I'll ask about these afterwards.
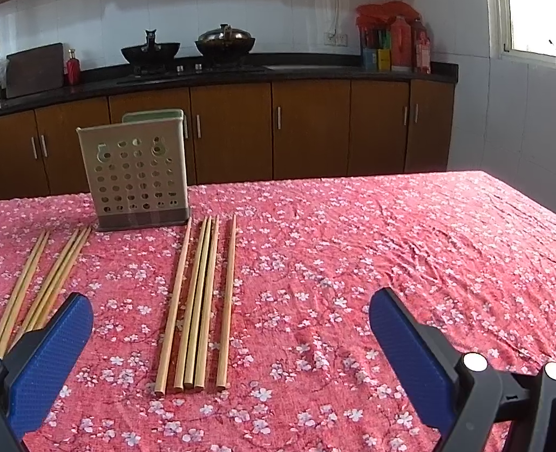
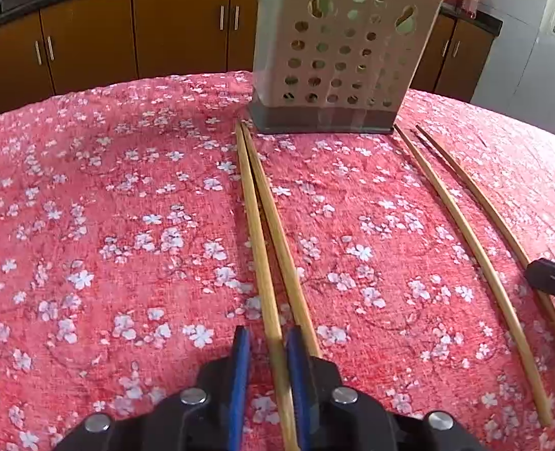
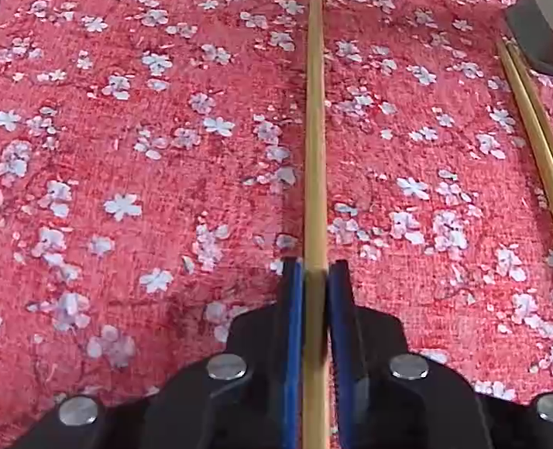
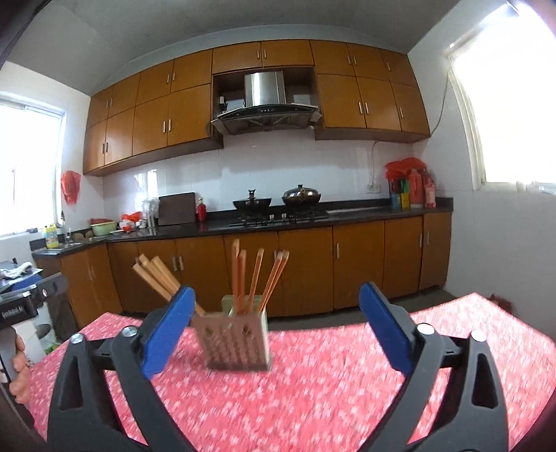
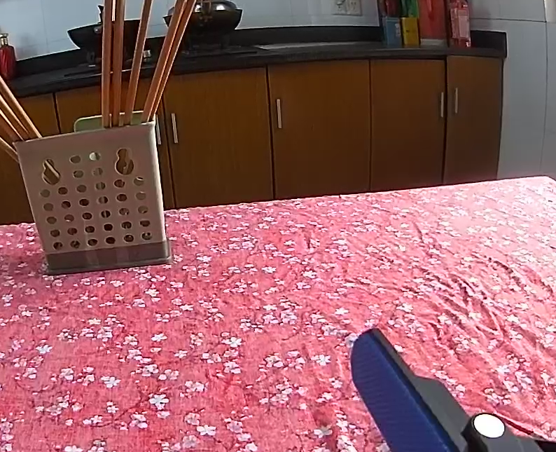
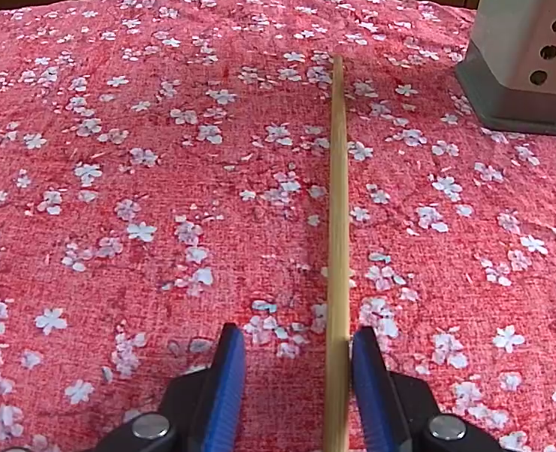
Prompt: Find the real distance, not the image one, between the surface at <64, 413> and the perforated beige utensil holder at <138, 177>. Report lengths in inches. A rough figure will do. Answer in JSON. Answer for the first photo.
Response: {"answer_in": 11}

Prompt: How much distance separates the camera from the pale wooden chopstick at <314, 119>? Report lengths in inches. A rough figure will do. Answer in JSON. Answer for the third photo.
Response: {"answer_in": 6}

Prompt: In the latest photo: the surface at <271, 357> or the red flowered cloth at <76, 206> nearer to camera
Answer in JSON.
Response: {"answer": "surface at <271, 357>"}

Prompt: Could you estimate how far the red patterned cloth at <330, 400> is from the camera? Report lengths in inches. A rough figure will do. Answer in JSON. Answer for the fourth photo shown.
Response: {"answer_in": 10}

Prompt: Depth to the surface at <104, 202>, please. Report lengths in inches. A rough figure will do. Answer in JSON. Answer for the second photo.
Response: {"answer_in": 7}

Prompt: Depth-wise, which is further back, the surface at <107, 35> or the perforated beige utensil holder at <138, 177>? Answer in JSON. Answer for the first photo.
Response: {"answer": "surface at <107, 35>"}

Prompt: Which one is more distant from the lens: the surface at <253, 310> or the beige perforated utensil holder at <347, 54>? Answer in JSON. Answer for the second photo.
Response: {"answer": "beige perforated utensil holder at <347, 54>"}

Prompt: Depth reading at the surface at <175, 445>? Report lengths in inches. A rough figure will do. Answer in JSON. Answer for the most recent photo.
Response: {"answer_in": 3}

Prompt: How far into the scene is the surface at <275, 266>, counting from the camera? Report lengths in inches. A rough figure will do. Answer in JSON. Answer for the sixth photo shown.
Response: {"answer_in": 6}

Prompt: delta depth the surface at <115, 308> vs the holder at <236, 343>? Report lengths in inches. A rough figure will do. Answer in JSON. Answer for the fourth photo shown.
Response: {"answer_in": 43}

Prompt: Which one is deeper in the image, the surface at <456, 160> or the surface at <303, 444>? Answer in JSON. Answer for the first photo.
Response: {"answer": "surface at <456, 160>"}

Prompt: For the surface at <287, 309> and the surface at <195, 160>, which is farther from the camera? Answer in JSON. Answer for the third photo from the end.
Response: {"answer": "surface at <195, 160>"}

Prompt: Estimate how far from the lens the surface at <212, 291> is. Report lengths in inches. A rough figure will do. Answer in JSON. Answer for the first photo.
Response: {"answer_in": 12}

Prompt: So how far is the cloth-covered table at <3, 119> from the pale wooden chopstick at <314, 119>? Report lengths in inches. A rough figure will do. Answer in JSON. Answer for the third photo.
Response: {"answer_in": 4}

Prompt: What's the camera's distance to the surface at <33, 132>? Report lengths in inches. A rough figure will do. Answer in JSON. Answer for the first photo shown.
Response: {"answer_in": 48}

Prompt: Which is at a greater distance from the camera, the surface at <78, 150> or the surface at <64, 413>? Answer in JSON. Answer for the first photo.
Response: {"answer": "surface at <78, 150>"}

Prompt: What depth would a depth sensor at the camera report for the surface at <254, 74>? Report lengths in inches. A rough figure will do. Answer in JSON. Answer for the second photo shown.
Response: {"answer_in": 9}

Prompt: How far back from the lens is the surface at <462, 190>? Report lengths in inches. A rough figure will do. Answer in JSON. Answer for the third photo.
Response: {"answer_in": 6}

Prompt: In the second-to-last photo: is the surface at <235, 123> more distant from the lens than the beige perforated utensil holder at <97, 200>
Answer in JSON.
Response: {"answer": true}

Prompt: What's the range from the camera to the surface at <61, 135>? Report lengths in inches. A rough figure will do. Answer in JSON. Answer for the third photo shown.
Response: {"answer_in": 6}

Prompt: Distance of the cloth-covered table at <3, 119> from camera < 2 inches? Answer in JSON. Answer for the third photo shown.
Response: {"answer": false}

